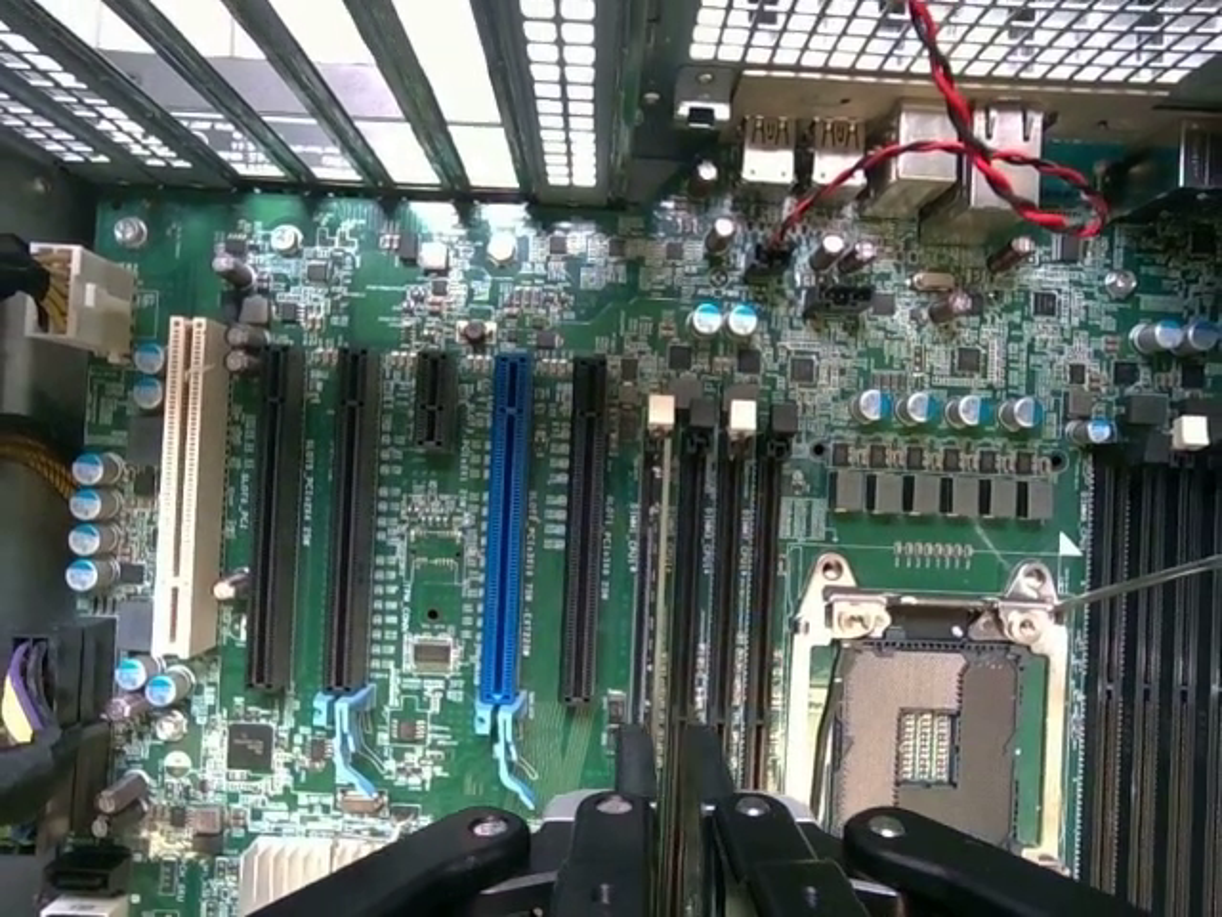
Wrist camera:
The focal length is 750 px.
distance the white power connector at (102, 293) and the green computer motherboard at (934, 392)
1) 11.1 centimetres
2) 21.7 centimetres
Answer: 2
